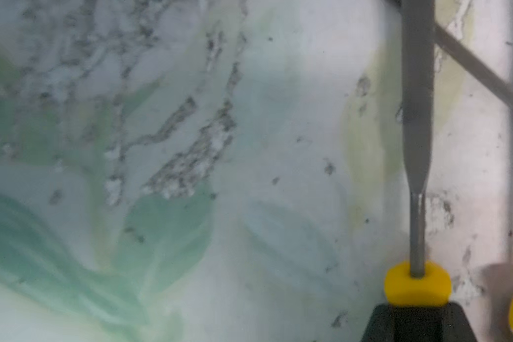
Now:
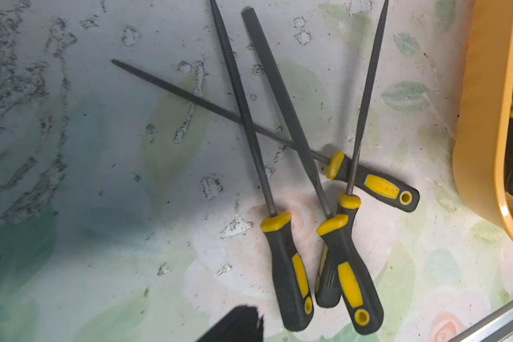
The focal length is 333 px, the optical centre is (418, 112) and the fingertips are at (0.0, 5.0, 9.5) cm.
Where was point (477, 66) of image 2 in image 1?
out of view
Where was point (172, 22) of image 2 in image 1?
out of view
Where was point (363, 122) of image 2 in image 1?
out of view
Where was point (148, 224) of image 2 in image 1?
[333, 248]
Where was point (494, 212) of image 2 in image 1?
out of view
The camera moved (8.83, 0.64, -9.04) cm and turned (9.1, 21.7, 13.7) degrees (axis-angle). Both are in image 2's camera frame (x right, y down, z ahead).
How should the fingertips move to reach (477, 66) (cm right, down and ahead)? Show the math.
Same point in image 1: out of view, so can't triangulate
Depth by eye ≈ 21.7 cm
Right of the camera ≈ 3.8 cm
Down from the camera ≈ -2.8 cm
Offset = (right, down, depth) - fingertips = (3.8, -2.8, 21.7) - (0.0, 5.0, 9.5) = (3.8, -7.8, 12.2) cm
Between the fingers? no
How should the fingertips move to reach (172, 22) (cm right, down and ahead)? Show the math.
Same point in image 1: out of view, so can't triangulate
Depth by eye ≈ 16.7 cm
Right of the camera ≈ -12.3 cm
Down from the camera ≈ -4.3 cm
Offset = (right, down, depth) - fingertips = (-12.3, -4.3, 16.7) - (0.0, 5.0, 9.5) = (-12.3, -9.3, 7.2) cm
Between the fingers? no
